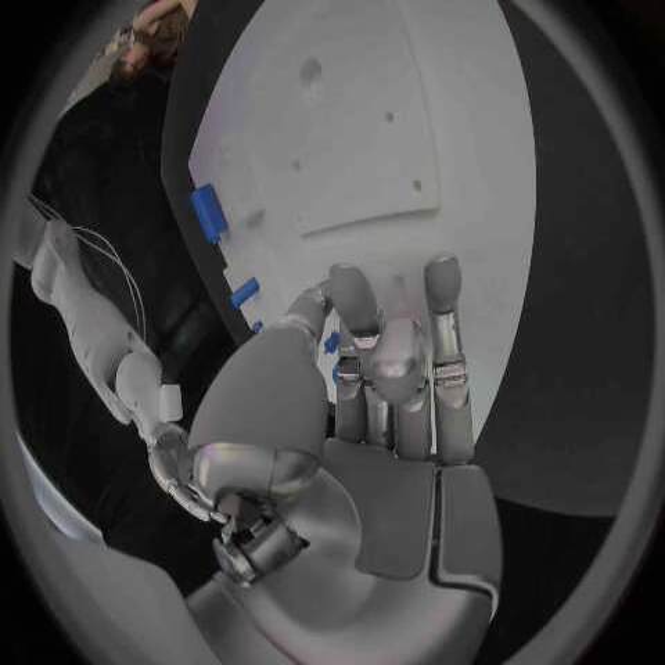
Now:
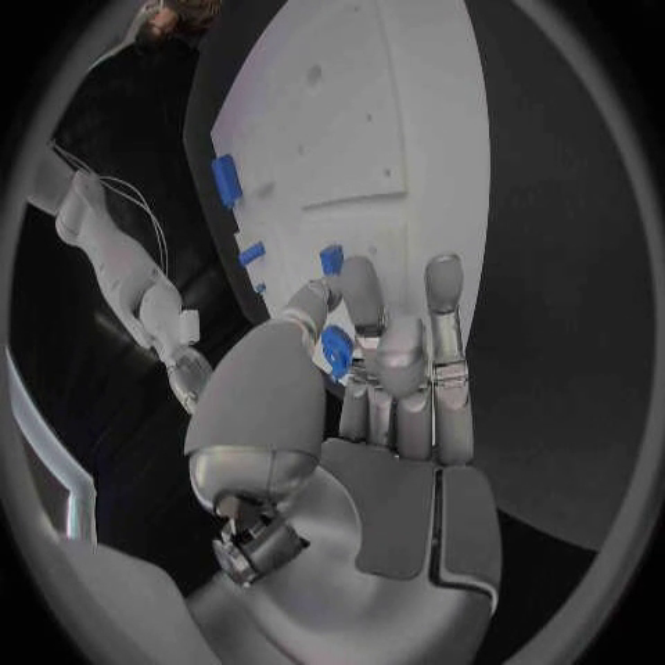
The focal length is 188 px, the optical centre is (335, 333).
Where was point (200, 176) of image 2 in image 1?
[181, 212]
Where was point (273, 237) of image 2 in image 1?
[268, 271]
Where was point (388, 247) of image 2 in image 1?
[418, 274]
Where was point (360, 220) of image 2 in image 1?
[380, 245]
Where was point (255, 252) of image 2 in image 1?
[248, 290]
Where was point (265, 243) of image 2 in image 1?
[259, 278]
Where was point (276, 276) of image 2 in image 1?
[274, 312]
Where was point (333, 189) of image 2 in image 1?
[342, 209]
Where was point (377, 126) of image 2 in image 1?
[400, 128]
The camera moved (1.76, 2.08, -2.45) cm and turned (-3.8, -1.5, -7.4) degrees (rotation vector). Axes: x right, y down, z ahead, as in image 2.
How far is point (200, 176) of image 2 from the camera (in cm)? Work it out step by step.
In image 1: (181, 212)
Lens distortion: too large to triangulate
Estimated depth ≈ 35.7 cm
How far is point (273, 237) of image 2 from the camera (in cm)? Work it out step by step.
In image 1: (268, 271)
Lens distortion: too large to triangulate
Estimated depth ≈ 22.4 cm
